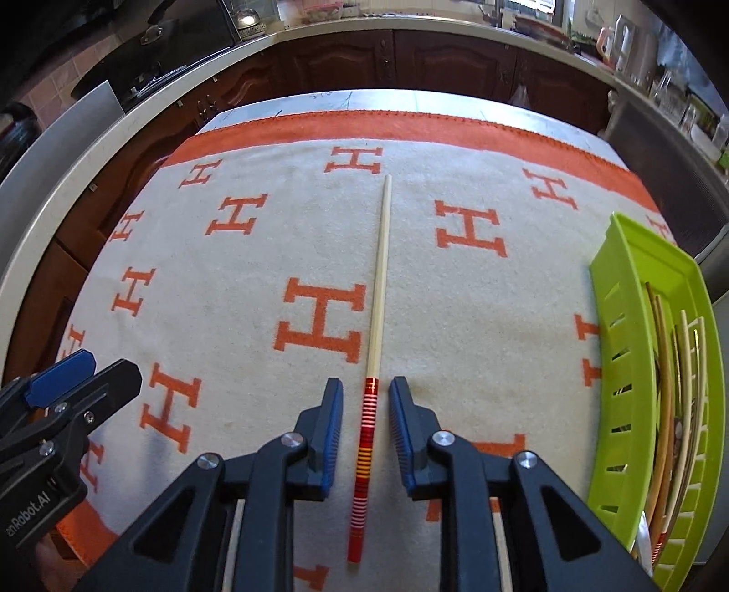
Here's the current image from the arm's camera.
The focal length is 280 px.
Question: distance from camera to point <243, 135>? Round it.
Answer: I'd say 26 cm.

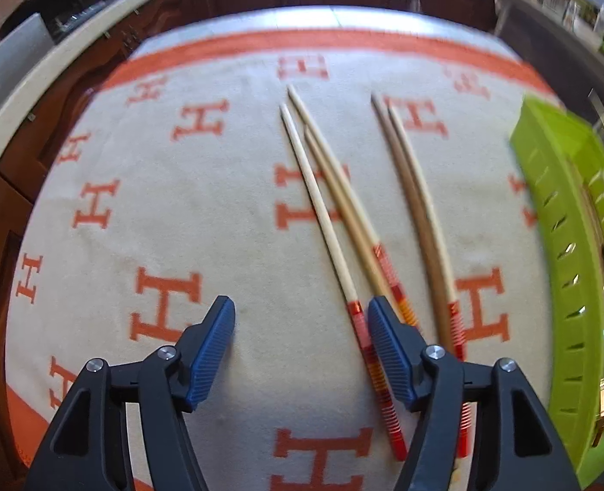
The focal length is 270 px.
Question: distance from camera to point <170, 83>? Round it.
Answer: I'd say 22 cm.

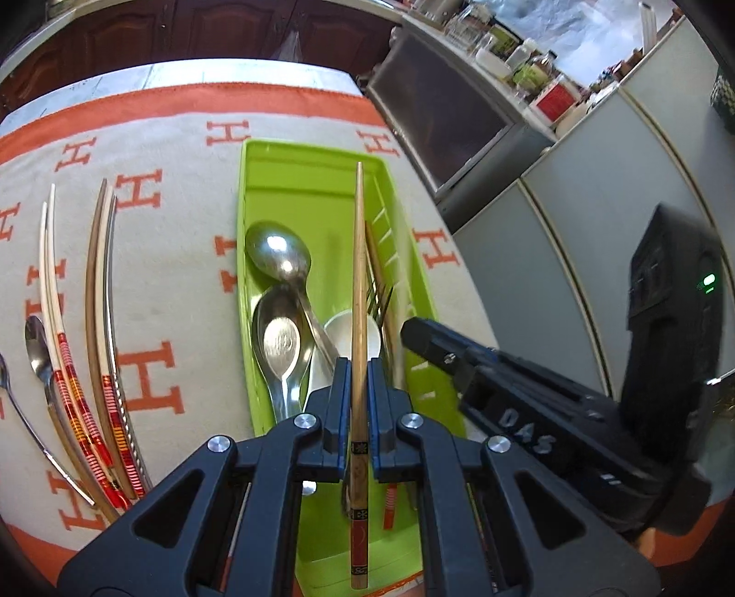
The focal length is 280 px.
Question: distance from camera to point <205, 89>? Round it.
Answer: I'd say 24 cm.

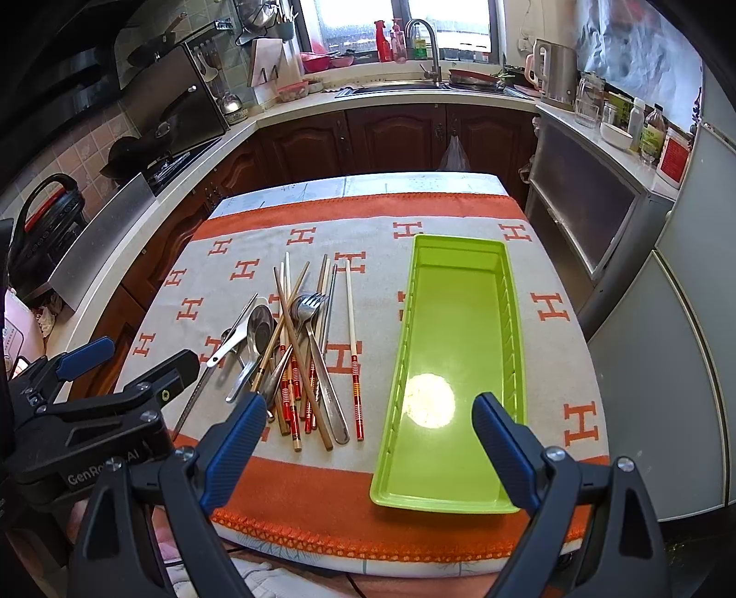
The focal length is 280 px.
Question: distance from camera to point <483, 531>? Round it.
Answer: I'd say 17 cm.

